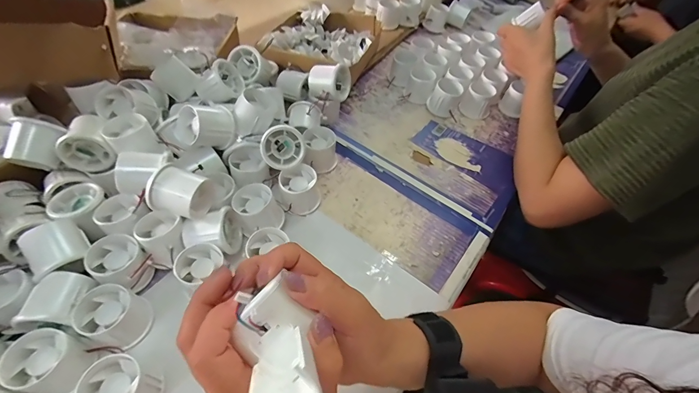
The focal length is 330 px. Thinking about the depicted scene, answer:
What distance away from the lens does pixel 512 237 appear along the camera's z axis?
25.71 inches

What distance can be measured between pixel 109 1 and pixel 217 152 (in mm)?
338

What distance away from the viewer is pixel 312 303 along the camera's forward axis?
0.21 metres

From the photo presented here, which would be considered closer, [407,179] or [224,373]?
[224,373]

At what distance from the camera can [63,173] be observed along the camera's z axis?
41.9 centimetres

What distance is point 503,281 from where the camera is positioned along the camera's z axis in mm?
808

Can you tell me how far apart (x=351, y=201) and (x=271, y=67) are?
0.29 metres

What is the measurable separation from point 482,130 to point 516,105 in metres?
0.09

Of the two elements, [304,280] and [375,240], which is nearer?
[304,280]

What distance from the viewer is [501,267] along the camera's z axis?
31.91 inches

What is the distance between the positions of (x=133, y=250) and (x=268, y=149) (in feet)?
0.64

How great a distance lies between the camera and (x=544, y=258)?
0.64m

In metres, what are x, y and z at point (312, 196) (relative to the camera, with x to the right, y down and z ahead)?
(-0.053, 0.000, 0.483)

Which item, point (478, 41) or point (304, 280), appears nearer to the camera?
point (304, 280)

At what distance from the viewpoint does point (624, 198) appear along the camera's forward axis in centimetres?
39.5

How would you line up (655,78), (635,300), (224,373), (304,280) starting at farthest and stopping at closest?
(635,300), (655,78), (304,280), (224,373)

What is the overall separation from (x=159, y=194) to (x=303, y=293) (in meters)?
0.24

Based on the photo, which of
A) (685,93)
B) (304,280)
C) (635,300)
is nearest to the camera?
(304,280)

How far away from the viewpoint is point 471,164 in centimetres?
55.6

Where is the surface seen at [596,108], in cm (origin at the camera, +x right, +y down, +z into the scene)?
(39.1, -13.9, 52.3)

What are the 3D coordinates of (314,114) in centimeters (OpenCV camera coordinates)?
(-5.6, -13.0, 52.6)

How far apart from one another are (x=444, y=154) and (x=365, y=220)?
0.20 meters

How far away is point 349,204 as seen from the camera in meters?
0.48
